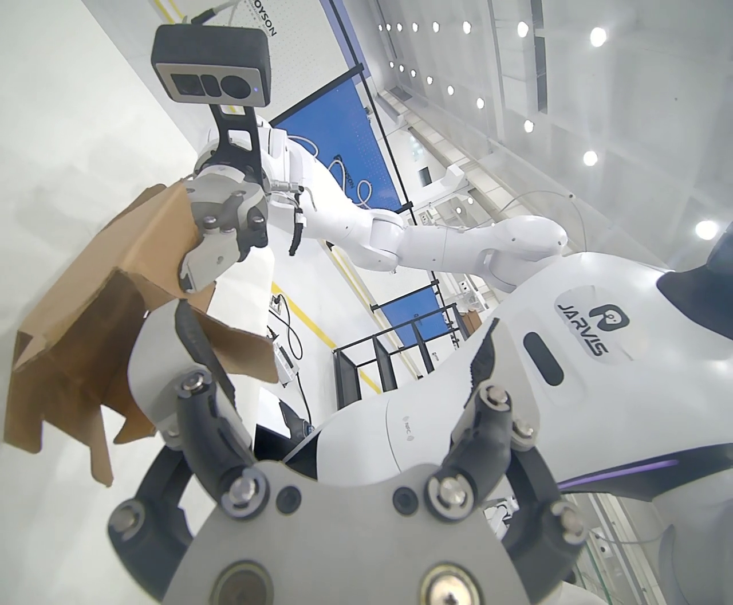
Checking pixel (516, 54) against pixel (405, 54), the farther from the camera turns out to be pixel (405, 54).
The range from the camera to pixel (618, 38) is 2.4 meters.
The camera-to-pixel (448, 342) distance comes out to 4.4 meters.
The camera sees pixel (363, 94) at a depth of 2.7 meters.
